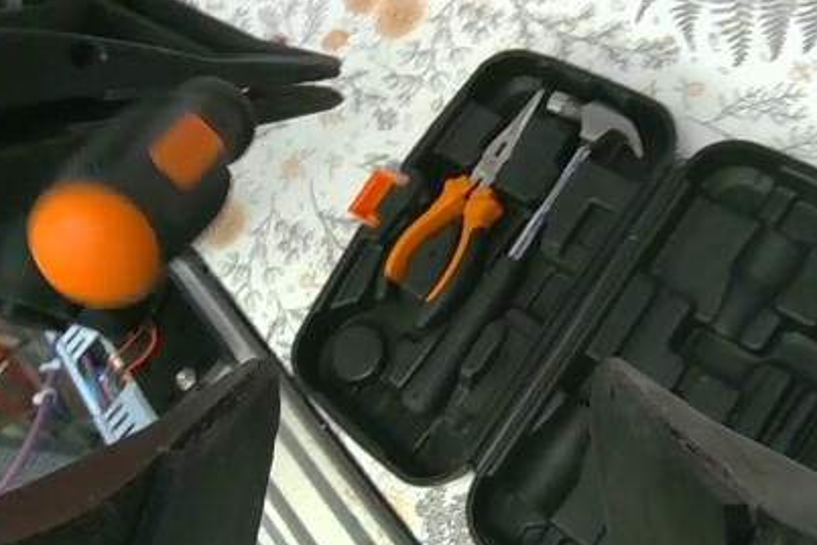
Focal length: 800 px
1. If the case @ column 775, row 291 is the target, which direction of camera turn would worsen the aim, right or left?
left
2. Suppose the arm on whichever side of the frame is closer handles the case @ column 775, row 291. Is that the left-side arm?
no
